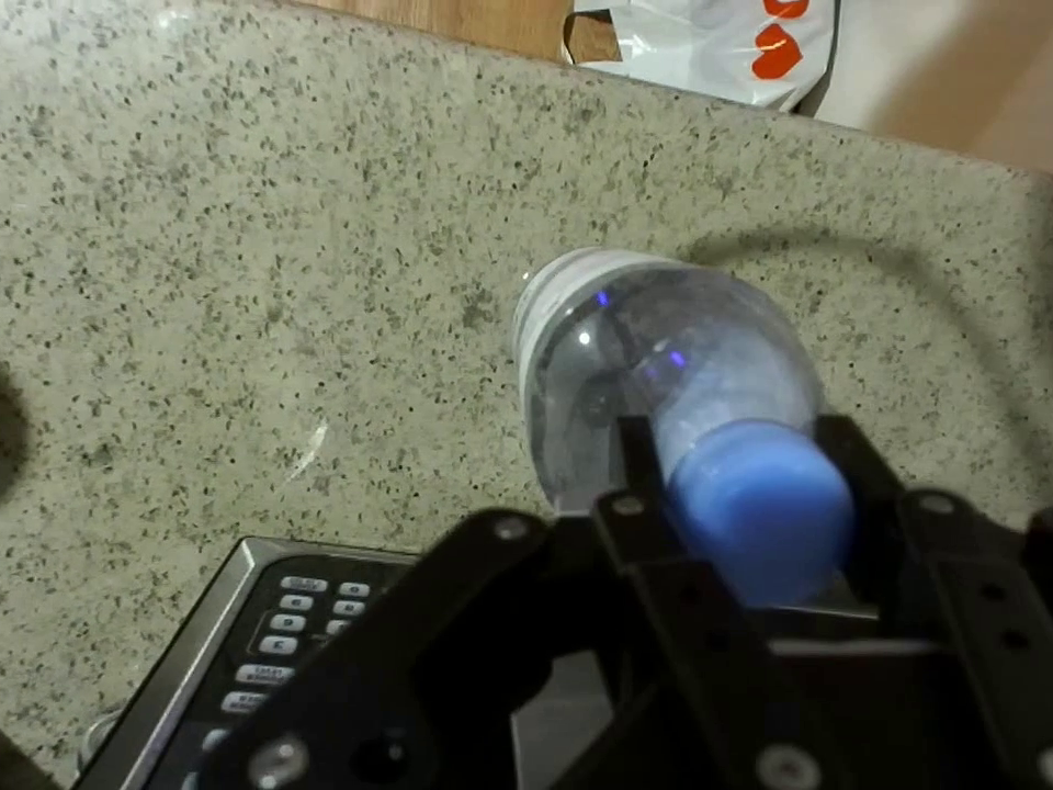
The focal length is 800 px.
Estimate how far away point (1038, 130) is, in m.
0.652
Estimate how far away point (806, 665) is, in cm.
9.4
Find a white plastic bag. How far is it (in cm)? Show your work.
Location: (737, 51)
Endpoints: (621, 54), (828, 54)
Size in the image = 828 - 621 = 207 px
Actual size: about 27.0 cm
Distance from the camera = focal length * actual size / size in the image = 800 * 27.0 / 207 = 104.3 cm
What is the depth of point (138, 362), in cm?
35.5
